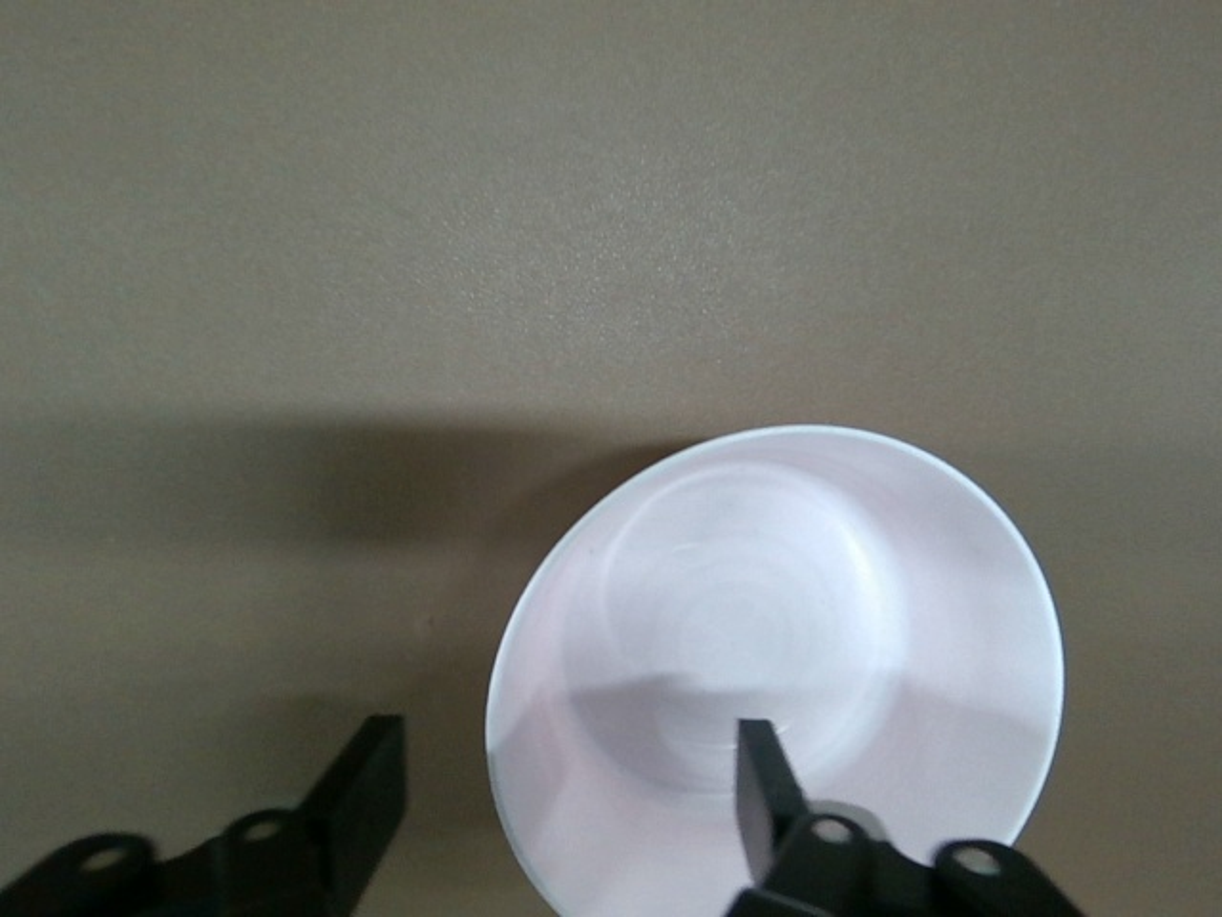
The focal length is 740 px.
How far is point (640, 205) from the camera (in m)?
0.169
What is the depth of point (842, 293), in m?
0.178
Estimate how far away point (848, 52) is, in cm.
16.9
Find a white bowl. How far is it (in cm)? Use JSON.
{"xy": [821, 581], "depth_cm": 18.7}
